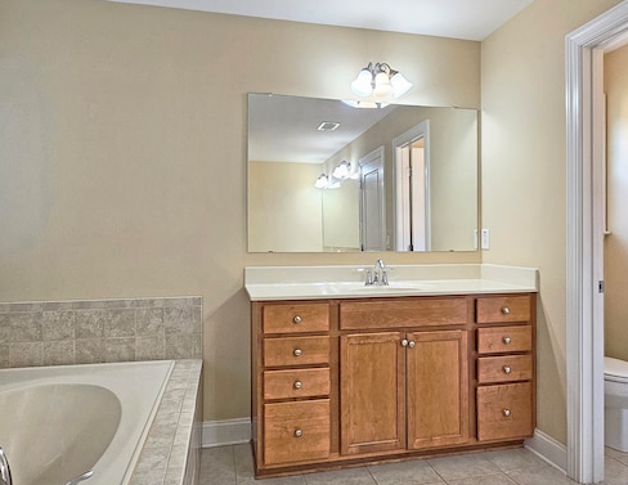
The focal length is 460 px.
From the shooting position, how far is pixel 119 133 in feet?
8.12

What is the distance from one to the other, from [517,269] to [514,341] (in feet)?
1.32

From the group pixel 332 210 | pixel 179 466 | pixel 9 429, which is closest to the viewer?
pixel 179 466

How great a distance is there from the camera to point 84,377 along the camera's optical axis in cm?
212

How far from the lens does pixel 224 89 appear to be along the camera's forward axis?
2.60 metres

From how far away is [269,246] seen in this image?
2656mm

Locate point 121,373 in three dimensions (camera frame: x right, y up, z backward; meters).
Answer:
(-0.89, -0.61, -2.20)

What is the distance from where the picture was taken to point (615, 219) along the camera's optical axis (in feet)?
9.87

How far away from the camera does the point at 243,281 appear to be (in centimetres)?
263

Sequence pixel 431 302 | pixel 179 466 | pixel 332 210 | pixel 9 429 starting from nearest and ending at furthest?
pixel 179 466 → pixel 9 429 → pixel 431 302 → pixel 332 210

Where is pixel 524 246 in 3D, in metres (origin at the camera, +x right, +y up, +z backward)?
(1.16, -0.02, -2.51)

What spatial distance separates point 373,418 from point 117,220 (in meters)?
1.65

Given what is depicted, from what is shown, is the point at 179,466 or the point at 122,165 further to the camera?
the point at 122,165

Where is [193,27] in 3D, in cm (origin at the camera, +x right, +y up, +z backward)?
(-66, 118, -255)

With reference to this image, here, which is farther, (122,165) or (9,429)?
(122,165)

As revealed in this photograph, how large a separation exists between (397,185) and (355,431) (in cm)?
141

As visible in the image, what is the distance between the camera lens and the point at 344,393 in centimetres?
221

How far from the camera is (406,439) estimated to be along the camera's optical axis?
7.43ft

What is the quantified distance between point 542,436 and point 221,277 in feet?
6.16

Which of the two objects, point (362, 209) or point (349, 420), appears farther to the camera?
point (362, 209)

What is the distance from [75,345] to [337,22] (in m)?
2.27

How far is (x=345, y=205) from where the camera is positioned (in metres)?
2.78

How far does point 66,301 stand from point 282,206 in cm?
123
